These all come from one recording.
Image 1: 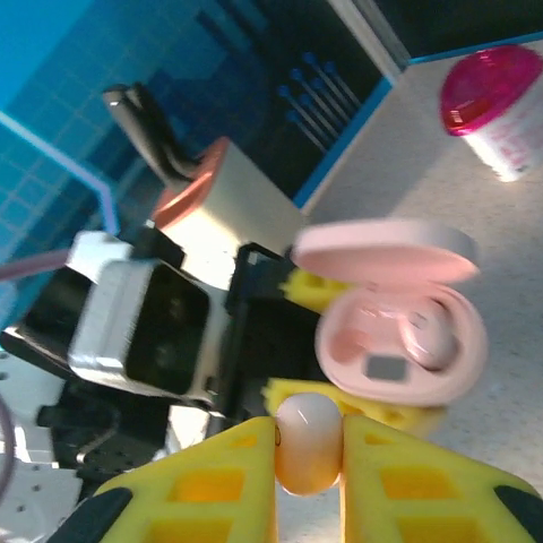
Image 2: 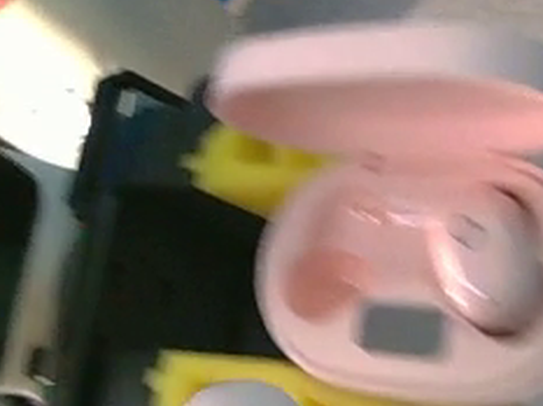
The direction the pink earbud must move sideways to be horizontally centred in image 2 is left.
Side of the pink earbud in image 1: right.
